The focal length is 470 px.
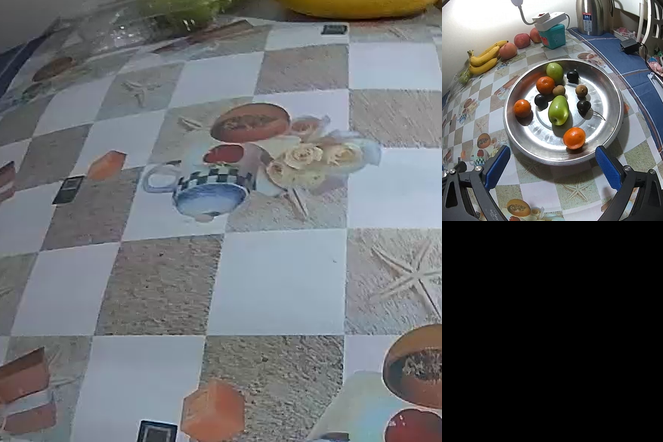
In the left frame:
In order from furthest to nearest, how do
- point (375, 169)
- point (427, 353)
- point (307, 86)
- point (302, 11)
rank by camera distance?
point (302, 11)
point (307, 86)
point (375, 169)
point (427, 353)

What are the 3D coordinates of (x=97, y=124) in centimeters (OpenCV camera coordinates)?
(-10.2, -8.3, 36.9)

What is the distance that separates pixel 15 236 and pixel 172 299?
6.05 inches

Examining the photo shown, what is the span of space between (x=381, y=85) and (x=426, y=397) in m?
0.218

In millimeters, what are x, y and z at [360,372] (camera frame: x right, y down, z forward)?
(60, 65, 186)

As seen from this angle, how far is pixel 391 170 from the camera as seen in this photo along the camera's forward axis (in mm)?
253

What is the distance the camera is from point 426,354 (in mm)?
182

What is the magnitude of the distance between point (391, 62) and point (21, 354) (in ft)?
1.035

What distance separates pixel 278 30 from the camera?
38.6 centimetres

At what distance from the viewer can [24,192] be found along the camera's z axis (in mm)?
349

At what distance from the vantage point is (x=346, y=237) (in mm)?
233

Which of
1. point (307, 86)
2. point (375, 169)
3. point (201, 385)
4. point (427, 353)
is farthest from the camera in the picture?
point (307, 86)

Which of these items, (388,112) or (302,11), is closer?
(388,112)

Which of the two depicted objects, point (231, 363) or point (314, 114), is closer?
point (231, 363)

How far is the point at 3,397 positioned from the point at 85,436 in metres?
0.069

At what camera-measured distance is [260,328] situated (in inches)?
8.41

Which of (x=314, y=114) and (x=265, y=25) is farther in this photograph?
(x=265, y=25)

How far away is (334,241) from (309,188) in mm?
41

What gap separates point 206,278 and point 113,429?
0.295ft

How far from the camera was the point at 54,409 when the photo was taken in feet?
0.726

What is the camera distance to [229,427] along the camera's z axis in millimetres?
187

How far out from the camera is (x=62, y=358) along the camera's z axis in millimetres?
240

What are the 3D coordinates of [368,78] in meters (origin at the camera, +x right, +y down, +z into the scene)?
(0.098, -0.106, 0.311)
